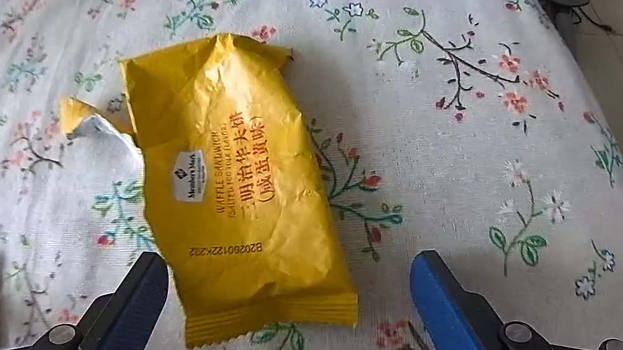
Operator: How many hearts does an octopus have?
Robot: An octopus has three hearts.
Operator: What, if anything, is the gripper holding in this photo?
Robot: Nothing
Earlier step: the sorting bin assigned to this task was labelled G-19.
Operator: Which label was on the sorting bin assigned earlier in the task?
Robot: The assigned sorting bin was labelled G-19.
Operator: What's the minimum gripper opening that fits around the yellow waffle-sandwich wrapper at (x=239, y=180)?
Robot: 6 centimetres
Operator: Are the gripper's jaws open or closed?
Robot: Open
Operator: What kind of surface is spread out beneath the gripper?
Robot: A light floral-patterned cloth
